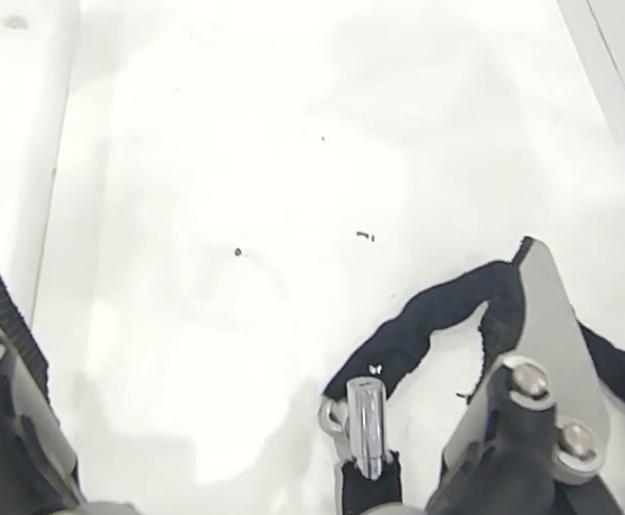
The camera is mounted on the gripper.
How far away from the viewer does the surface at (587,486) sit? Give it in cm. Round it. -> 9
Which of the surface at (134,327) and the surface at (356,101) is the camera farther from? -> surface at (356,101)
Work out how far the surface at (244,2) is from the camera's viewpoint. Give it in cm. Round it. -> 40
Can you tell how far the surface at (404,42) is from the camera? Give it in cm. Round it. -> 41
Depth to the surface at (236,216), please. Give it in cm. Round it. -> 32
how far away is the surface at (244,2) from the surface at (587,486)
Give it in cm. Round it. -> 41
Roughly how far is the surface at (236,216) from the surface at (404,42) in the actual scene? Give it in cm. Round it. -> 21
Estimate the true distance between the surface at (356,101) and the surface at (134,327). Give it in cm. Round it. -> 23
